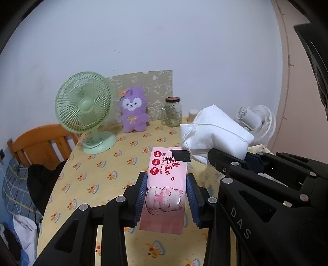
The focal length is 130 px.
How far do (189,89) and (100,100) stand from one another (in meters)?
0.484

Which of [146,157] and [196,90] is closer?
[146,157]

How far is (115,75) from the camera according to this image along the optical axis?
544 millimetres

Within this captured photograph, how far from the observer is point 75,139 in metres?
0.622

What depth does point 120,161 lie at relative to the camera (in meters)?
0.427

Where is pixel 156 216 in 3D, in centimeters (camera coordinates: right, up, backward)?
(-0.8, -6.6, -10.0)

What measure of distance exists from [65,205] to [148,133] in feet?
1.533

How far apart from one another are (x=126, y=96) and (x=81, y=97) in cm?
27.3

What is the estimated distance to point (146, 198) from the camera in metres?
0.109

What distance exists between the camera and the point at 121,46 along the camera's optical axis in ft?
1.524

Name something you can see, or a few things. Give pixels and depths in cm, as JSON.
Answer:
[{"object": "yellow table", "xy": [98, 175], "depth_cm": 36.7}]

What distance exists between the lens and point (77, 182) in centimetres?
33.6

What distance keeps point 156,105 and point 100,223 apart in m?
0.668

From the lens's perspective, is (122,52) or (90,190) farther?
(122,52)

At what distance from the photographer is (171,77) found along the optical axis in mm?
609

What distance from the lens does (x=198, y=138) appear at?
13.1cm

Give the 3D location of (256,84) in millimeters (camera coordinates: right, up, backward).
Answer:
(691, 446, -702)

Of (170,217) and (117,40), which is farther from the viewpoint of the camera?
(117,40)
